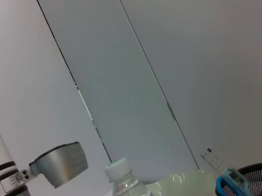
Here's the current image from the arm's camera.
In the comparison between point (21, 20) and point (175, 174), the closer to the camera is point (175, 174).
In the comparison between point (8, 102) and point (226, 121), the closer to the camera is point (226, 121).
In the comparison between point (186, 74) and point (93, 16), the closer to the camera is point (186, 74).
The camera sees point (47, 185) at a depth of 78.5 centimeters.
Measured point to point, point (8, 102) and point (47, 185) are 28.7 centimeters apart.
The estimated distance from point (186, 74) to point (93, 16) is 34.2 centimeters.
